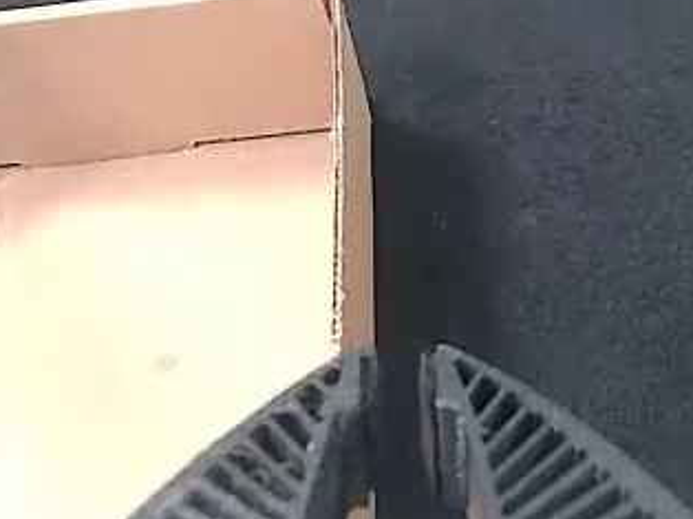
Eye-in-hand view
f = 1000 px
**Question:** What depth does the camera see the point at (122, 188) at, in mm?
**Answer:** 289 millimetres.

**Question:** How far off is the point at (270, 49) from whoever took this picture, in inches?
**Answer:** 10.2 inches.

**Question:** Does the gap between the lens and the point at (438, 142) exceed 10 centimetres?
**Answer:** Yes.

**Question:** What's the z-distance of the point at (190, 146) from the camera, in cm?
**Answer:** 29.2 centimetres.

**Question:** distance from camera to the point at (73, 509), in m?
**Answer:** 0.238 metres.

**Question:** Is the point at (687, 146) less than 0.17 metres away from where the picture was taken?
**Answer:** No.

